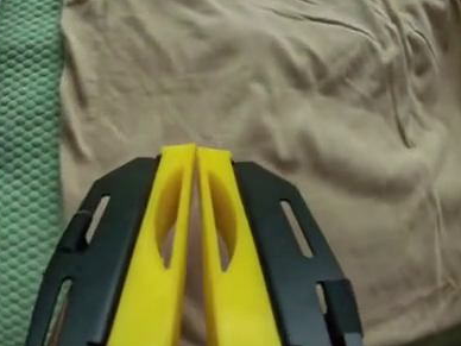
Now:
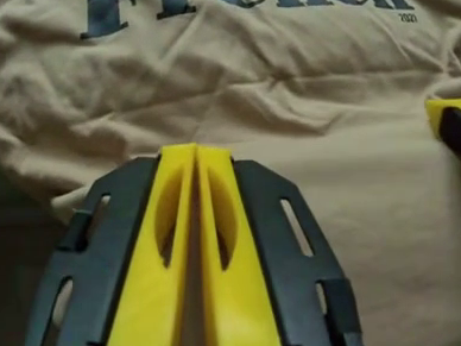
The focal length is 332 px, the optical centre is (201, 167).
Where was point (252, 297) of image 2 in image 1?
moved
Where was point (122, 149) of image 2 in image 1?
out of view
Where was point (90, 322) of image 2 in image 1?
on the gripper
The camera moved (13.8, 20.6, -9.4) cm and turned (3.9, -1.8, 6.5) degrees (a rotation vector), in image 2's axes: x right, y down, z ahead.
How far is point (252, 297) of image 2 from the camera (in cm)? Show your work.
In image 1: it moved, so can't triangulate
Estimated depth: about 7.4 cm
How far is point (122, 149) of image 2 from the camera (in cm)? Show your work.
In image 1: out of view, so can't triangulate
Estimated depth: about 27.9 cm
